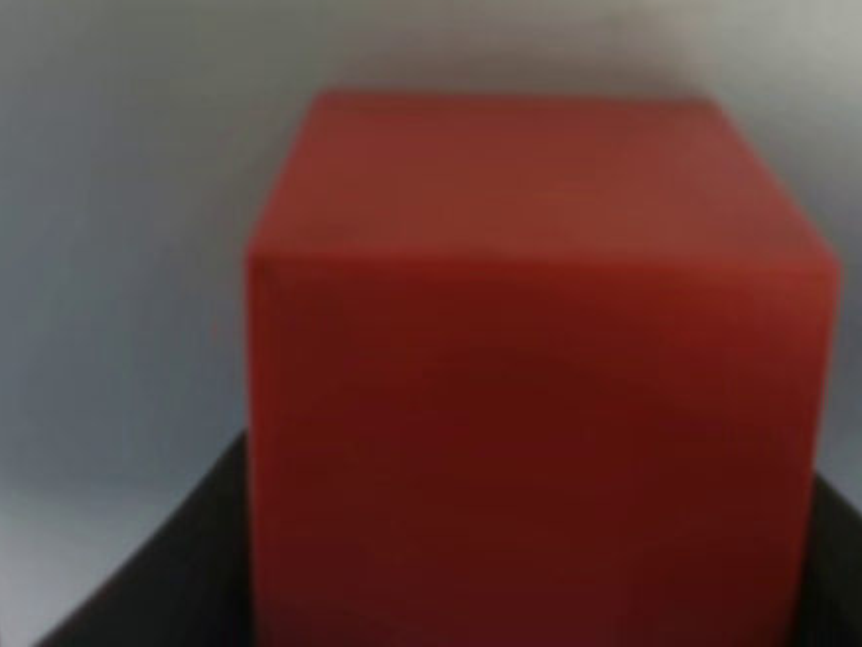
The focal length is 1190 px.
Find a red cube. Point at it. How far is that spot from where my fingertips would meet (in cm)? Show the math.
Where the fingertips would meet: pixel (513, 472), depth: about 12.4 cm
Red cube: pixel (541, 316), depth: about 7.8 cm
Forward = object depth - fingertip depth = 7.8 - 12.4 = -4.6 cm
Right of the fingertips: about 0.1 cm
Down from the fingertips: about -2.1 cm
Total distance = sqrt(forward^2 + right^2 + down^2) = sqrt((-4.6)^2 + 0.1^2 + (-2.1)^2) = 5.1 cm
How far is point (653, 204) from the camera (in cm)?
8.8
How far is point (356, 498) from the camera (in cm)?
8.2
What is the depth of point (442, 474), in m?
0.081
